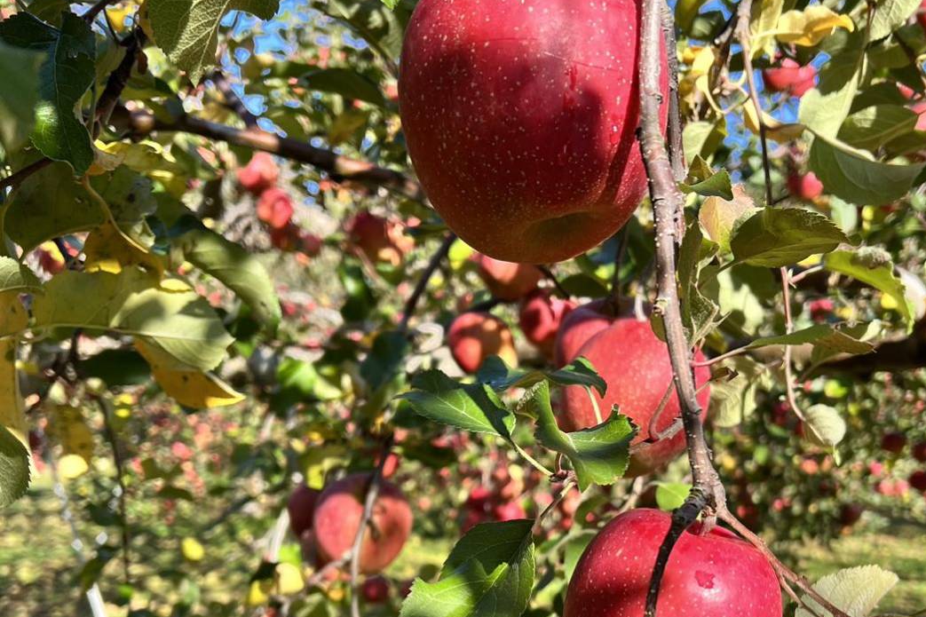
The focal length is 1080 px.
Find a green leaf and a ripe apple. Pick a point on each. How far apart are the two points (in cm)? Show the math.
Green leaf: pixel (134, 313), depth ≈ 36.3 cm
Ripe apple: pixel (527, 101), depth ≈ 30.9 cm
Gap across the image ≈ 14.3 cm
Depth gap = 36.3 − 30.9 = 5.4 cm
Straight-line distance = √(gap across the image² + depth gap²) = √(14.3² + 5.4²) = 15.3 cm
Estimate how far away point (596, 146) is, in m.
0.315
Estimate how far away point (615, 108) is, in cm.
31.2
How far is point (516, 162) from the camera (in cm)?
31.5
